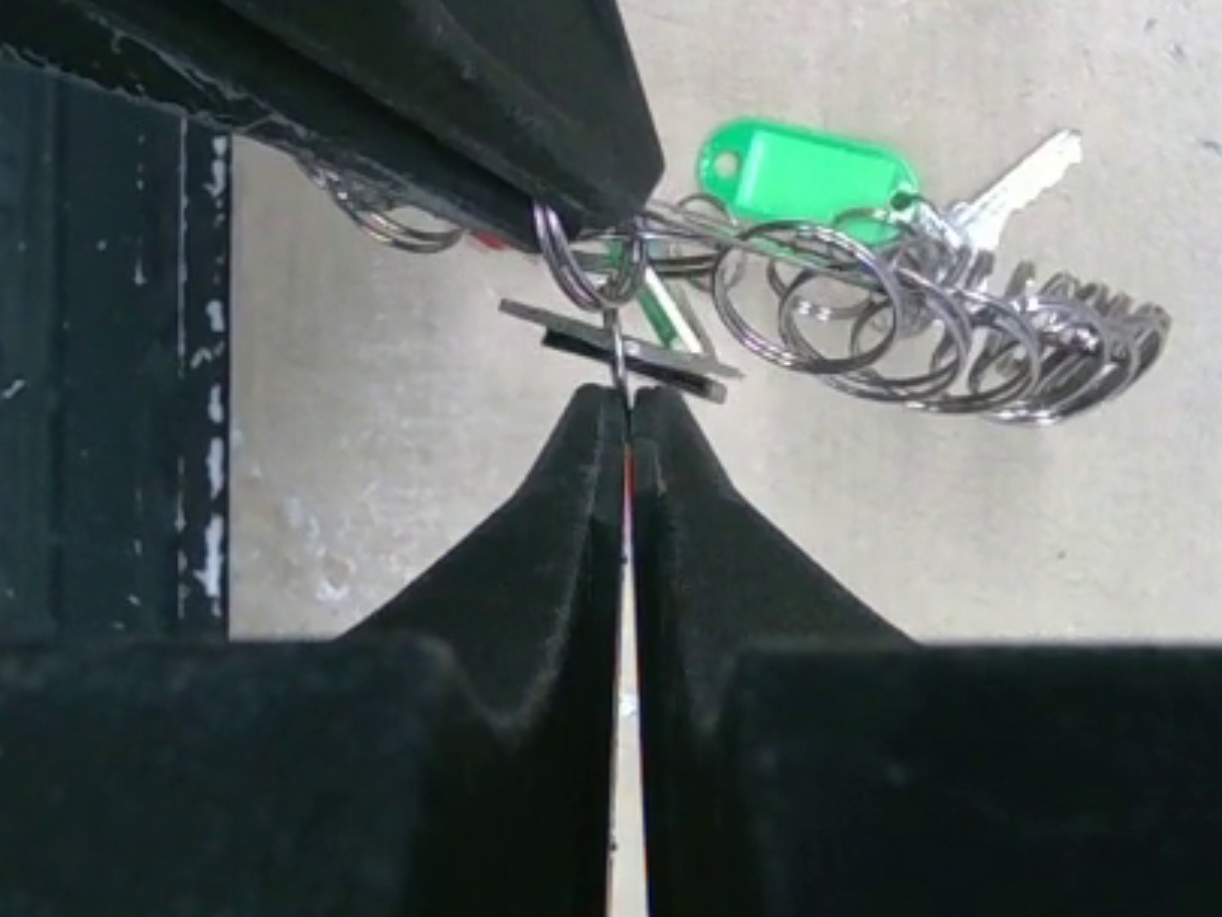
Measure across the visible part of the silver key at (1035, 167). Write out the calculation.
Actual size ≈ 3.3 cm
Edges: (966, 237), (1073, 130)
Size in the image = sqrt((1073 - 966)^2 + (237 - 130)^2) = 151 px
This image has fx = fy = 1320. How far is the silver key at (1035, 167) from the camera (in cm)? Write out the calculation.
Depth = focal length * actual size / size in the image = 1320 * 3.3 / 151 = 28.8 cm
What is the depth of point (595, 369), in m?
0.299
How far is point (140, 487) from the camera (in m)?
0.309
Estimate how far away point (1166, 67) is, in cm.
28.1
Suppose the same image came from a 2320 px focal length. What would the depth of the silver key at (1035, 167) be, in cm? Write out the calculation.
Depth = focal length * actual size / size in the image = 2320 * 3.3 / 151 = 50.7 cm
